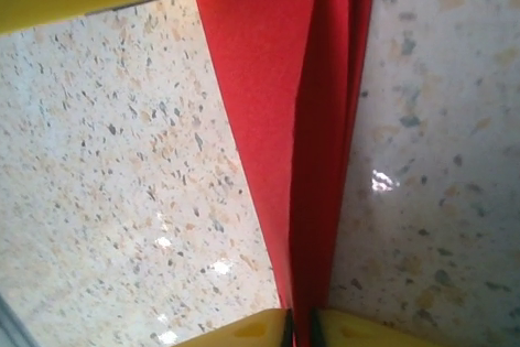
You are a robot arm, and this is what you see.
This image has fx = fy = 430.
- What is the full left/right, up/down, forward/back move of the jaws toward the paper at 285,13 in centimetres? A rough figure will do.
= 0 to the left, 6 up and 1 forward
